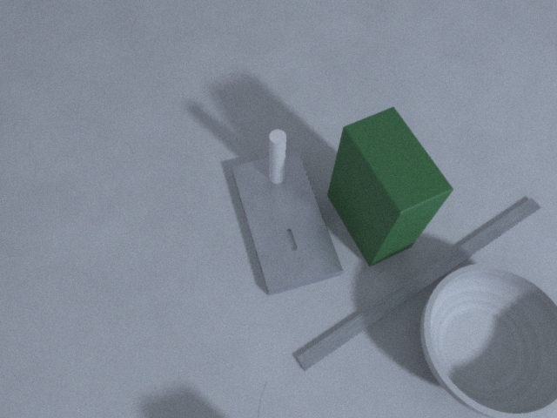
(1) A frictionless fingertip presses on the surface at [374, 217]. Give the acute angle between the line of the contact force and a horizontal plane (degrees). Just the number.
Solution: 0
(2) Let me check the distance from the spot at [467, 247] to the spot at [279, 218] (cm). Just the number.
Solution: 15.7
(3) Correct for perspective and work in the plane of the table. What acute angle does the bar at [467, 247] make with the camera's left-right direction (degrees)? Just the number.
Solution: 33
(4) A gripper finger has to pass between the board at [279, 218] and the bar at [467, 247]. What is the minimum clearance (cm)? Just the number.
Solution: 3.4
